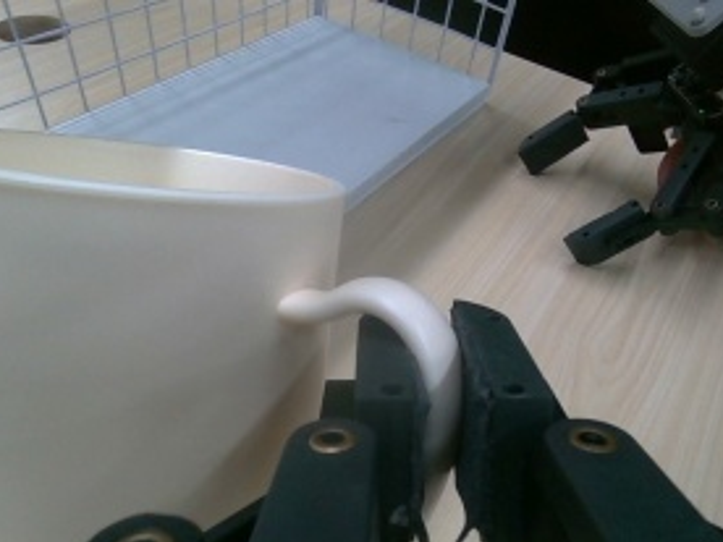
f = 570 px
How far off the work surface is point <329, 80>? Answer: about 16 mm
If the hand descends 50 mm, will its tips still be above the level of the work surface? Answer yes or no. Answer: yes
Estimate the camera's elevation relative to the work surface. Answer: about 192 mm
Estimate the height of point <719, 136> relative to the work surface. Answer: about 72 mm
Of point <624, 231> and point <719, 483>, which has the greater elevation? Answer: point <624, 231>
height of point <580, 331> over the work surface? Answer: about 0 mm
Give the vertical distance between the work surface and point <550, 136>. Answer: about 29 mm
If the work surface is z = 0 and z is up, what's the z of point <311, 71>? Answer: about 15 mm
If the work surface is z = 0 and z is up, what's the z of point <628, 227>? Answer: about 31 mm
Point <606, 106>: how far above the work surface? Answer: about 51 mm
